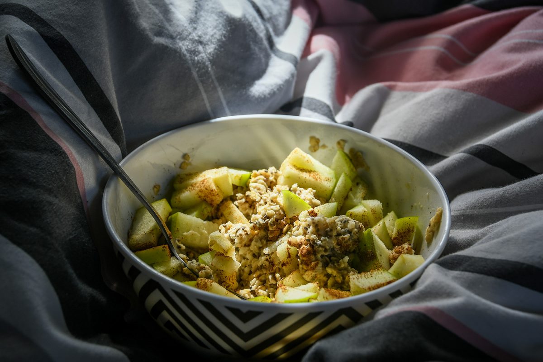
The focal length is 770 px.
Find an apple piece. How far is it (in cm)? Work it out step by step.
Position in the image: (307, 173)
Edges: (282, 162), (334, 186)
Apparent span = sqrt((334 - 282)^2 + (186 - 162)^2) = 57 px
True span: about 2.8 cm
Depth = focal length * true span / apparent span = 770 * 2.8 / 57 = 37.8 cm
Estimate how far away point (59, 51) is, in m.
0.34
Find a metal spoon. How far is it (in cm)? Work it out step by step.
Position in the image: (88, 138)
Edges: (5, 36), (240, 297)
Apparent span = sqrt((240 - 5)^2 + (297 - 36)^2) = 351 px
True span: about 15.1 cm
Depth = focal length * true span / apparent span = 770 * 15.1 / 351 = 33.1 cm
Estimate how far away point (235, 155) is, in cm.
40.4
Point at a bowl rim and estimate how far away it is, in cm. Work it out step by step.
Position in the image: (280, 307)
Edges: (104, 222), (449, 231)
Apparent span = sqrt((449 - 104)^2 + (231 - 222)^2) = 345 px
True span: about 13.9 cm
Depth = focal length * true span / apparent span = 770 * 13.9 / 345 = 31.0 cm
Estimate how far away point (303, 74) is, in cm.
46.3
